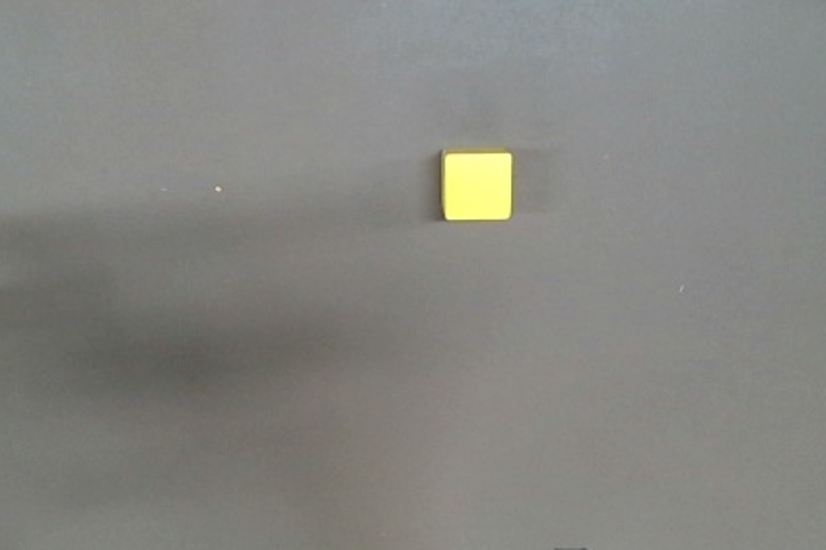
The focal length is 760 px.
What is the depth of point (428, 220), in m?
0.614
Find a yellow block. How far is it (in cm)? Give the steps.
Position in the image: (475, 173)
Edge pixels: (442, 185), (512, 185)
Apparent span = 512 − 442 = 70 px
Real span ≈ 5.2 cm
Distance from the camera = focal length × real span ÷ apparent span = 760 × 5.2 ÷ 70 = 56.5 cm
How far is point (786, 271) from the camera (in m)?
0.612
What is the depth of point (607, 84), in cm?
57.8
